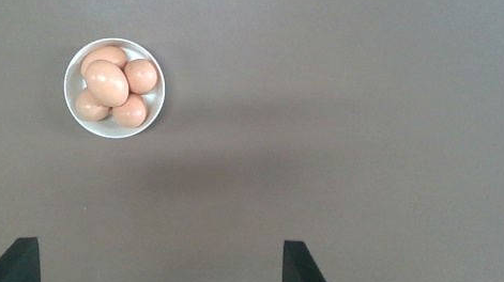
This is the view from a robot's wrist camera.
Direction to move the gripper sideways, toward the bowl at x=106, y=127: left.
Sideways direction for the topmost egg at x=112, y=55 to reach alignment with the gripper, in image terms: right.
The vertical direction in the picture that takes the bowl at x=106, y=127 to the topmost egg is up.
